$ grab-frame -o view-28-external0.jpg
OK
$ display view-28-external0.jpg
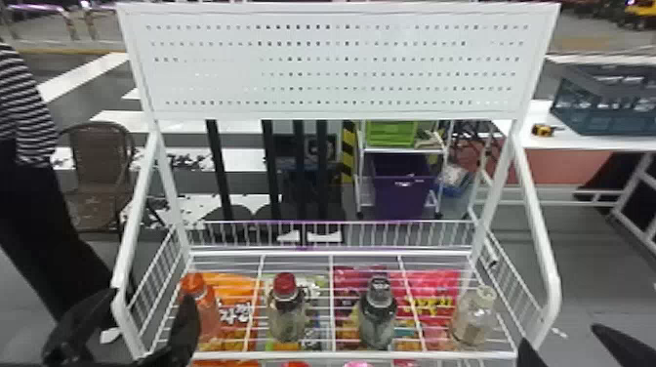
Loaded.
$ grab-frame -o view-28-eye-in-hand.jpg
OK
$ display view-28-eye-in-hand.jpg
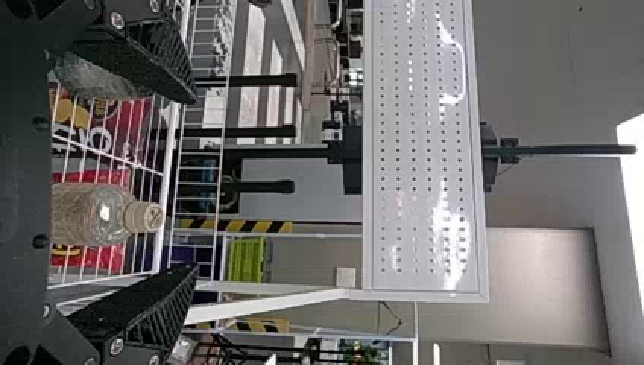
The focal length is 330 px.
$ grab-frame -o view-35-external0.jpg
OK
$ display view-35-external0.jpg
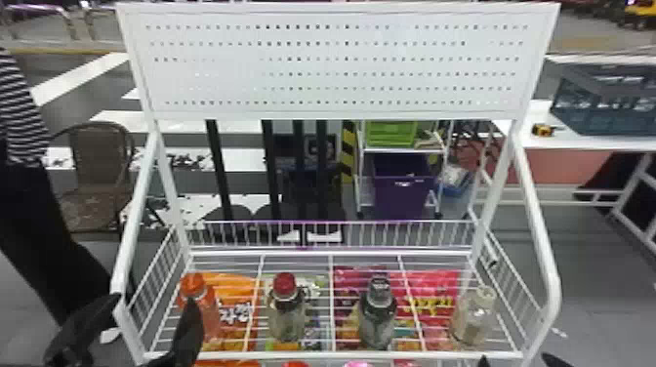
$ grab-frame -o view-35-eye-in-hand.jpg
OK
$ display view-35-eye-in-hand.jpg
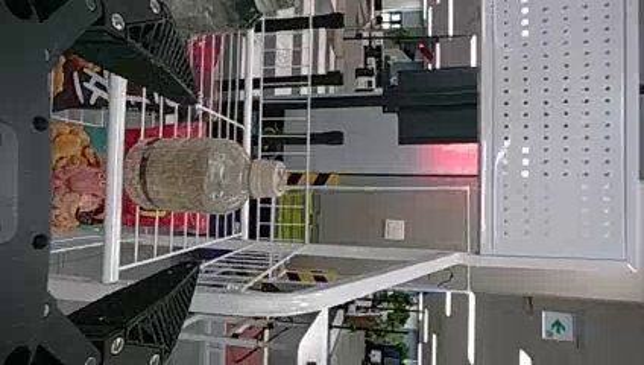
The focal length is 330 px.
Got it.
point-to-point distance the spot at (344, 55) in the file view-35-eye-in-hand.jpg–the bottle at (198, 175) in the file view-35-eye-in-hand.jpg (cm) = 700.5
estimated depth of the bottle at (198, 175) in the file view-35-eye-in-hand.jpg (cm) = 24.9
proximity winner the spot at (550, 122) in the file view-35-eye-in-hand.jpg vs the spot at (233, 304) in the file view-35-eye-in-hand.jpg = spot at (233, 304) in the file view-35-eye-in-hand.jpg
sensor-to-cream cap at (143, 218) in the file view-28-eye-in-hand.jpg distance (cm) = 31.8
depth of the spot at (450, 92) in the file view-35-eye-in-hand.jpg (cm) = 135.8
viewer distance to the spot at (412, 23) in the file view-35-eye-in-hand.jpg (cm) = 995.5
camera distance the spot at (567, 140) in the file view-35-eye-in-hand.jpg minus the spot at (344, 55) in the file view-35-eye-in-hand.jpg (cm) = -631.9
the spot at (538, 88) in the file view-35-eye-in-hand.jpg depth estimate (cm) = 43.9
